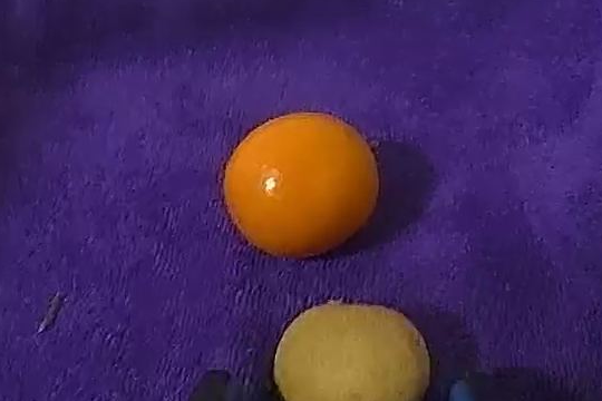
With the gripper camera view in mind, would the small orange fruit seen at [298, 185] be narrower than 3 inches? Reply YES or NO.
YES
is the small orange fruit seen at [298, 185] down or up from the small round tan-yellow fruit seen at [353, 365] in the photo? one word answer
up
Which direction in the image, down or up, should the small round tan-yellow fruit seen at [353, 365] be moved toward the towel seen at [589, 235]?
up
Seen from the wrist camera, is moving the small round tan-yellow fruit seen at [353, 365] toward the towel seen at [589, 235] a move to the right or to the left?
right
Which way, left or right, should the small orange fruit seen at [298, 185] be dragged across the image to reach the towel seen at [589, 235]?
right
